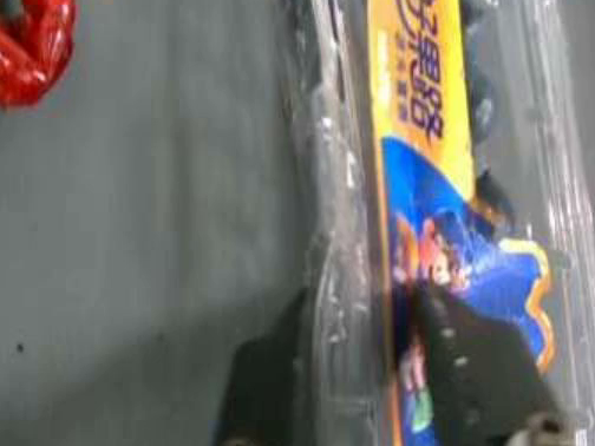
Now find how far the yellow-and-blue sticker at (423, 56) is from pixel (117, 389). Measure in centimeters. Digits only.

10.3

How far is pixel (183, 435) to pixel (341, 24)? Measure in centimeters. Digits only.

8.5

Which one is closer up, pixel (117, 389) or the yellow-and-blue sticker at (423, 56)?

pixel (117, 389)

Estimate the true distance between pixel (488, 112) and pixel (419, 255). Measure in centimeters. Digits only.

5.9

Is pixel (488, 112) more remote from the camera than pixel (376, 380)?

yep

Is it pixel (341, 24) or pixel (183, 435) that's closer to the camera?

pixel (183, 435)

